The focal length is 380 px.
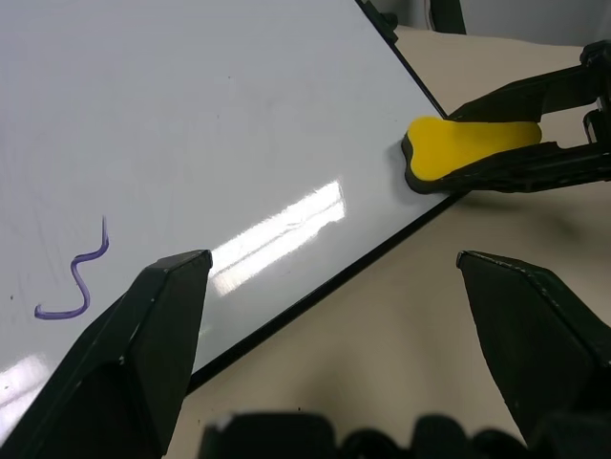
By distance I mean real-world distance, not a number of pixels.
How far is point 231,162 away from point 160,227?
45 millimetres

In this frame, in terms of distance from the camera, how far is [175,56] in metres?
0.186

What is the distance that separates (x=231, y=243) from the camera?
0.530 ft

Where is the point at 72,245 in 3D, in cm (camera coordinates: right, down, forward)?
(-8.9, 0.5, 14.2)

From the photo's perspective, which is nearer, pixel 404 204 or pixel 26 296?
pixel 26 296

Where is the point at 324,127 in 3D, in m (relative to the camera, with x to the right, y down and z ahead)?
(0.010, -0.056, 0.199)

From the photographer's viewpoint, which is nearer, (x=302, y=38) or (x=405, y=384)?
(x=405, y=384)

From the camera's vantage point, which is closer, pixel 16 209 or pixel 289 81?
pixel 16 209

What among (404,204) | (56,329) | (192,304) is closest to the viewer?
(192,304)

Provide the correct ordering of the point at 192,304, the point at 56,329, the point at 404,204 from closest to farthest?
the point at 192,304 < the point at 56,329 < the point at 404,204

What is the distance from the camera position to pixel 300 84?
204 mm

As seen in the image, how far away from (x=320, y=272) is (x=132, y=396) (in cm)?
11.4

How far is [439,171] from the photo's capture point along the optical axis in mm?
189

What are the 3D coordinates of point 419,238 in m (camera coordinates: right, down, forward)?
(0.062, 0.003, 0.203)

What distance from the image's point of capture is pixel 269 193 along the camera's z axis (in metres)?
0.176

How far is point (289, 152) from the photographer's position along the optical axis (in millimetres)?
187

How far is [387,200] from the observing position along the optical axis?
19.6 centimetres

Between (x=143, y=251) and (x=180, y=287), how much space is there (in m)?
0.077

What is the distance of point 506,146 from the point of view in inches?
7.61

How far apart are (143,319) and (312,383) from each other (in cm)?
10.3

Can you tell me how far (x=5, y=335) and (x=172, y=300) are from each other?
0.306 feet

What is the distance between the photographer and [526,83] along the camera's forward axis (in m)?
0.179

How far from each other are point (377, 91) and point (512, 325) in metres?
0.176
